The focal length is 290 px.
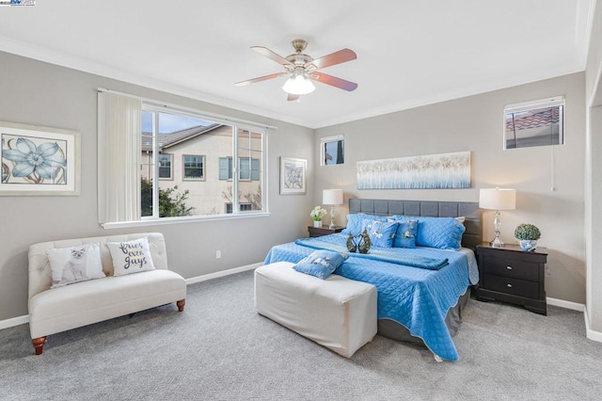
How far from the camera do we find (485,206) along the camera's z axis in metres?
3.46

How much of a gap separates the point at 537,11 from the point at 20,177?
16.0 feet

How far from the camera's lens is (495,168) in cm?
379

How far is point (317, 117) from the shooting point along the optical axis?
5.50 metres

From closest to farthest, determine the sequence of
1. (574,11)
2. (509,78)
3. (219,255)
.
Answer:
1. (574,11)
2. (509,78)
3. (219,255)

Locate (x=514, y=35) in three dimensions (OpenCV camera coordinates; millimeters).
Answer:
(1953, -1506, 2623)

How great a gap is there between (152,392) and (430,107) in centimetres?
466

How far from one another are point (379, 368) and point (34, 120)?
13.0 ft

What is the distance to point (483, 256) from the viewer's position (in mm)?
3479

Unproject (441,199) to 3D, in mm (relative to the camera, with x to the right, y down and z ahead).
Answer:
(2085, -21, 4262)

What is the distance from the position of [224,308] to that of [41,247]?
6.22ft

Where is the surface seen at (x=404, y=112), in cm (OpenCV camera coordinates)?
(167, -142, 462)

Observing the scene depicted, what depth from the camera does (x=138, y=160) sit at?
360 cm

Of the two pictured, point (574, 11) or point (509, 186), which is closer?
point (574, 11)

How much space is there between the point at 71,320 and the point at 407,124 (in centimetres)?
481

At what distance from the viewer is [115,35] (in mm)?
2650

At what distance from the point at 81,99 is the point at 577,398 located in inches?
199

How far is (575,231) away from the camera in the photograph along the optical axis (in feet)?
10.7

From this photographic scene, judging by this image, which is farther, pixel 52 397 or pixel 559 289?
pixel 559 289

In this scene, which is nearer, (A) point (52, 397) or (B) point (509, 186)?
(A) point (52, 397)

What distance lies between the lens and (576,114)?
3.24 meters

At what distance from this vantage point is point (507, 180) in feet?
12.1

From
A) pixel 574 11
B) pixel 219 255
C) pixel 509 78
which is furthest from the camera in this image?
pixel 219 255
